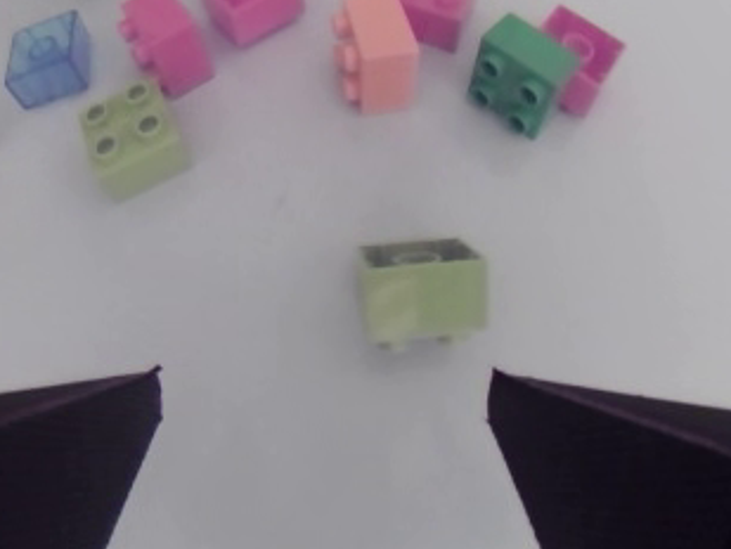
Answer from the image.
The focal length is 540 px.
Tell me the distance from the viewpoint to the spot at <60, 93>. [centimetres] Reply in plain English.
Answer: The z-distance from the camera to the spot at <60, 93> is 18.4 cm.
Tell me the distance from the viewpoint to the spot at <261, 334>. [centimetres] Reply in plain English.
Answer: The z-distance from the camera to the spot at <261, 334> is 16.0 cm.
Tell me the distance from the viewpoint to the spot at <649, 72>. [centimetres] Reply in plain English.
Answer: The z-distance from the camera to the spot at <649, 72> is 19.9 cm.
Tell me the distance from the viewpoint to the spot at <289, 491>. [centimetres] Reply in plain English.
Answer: The z-distance from the camera to the spot at <289, 491> is 14.5 cm.
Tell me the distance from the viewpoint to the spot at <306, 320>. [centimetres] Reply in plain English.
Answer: The z-distance from the camera to the spot at <306, 320> is 16.2 cm.
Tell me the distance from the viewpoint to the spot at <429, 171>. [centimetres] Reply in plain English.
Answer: The z-distance from the camera to the spot at <429, 171> is 18.0 cm.
